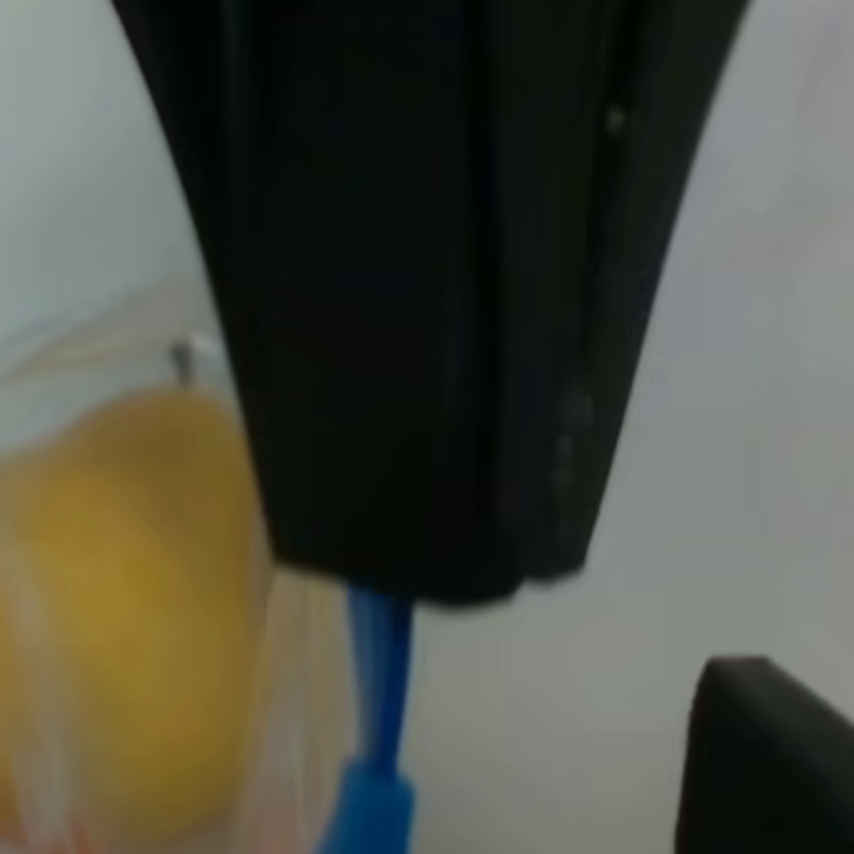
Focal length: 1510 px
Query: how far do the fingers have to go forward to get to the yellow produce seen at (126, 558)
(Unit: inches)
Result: ~5.1 in
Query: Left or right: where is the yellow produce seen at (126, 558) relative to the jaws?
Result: left
